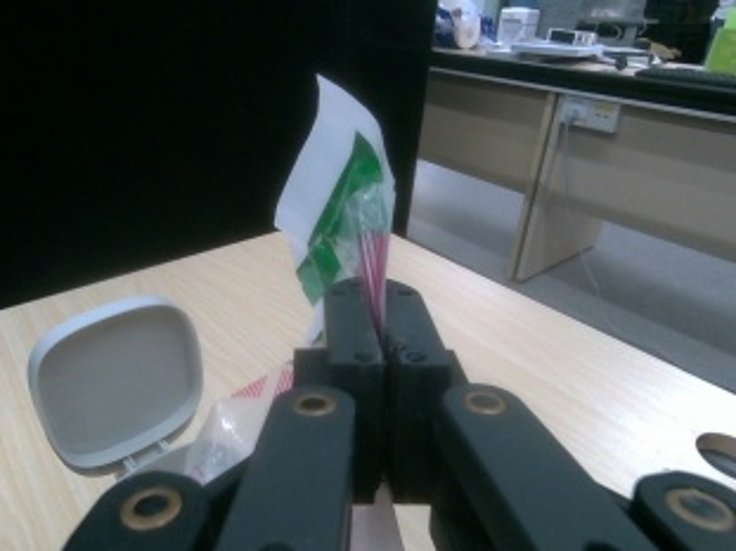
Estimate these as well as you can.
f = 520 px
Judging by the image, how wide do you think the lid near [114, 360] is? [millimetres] About 73 millimetres.
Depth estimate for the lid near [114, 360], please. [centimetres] About 22.7 centimetres.
